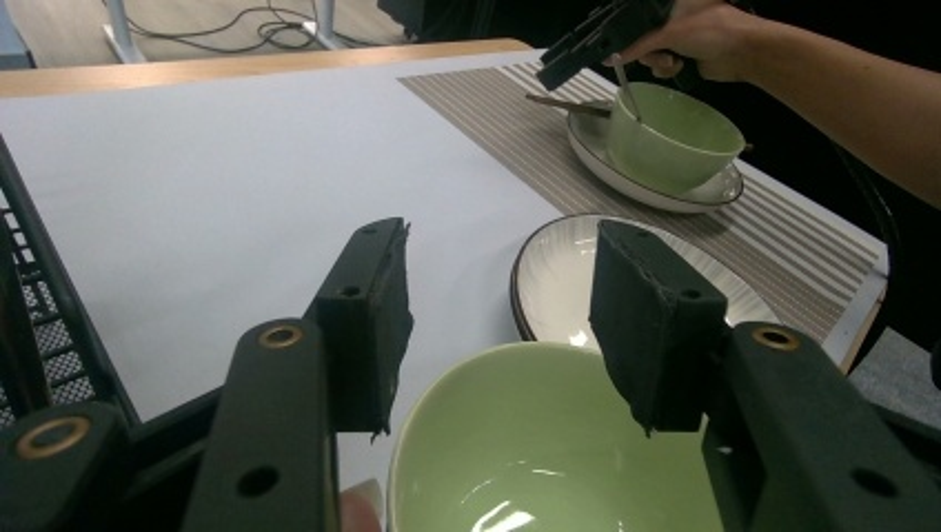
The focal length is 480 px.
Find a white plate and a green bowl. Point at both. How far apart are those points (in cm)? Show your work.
White plate: at (553, 269), depth ≈ 31.8 cm
Green bowl: at (675, 149), depth ≈ 39.3 cm
Difference across the image ≈ 14.9 cm
Depth difference = 39.3 − 31.8 = 7.5 cm
Straight-line distance = √(difference across the image² + depth difference²) = √(14.9² + 7.5²) = 16.7 cm
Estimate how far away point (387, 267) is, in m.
0.090
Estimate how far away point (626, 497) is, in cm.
18.6
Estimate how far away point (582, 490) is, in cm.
18.9
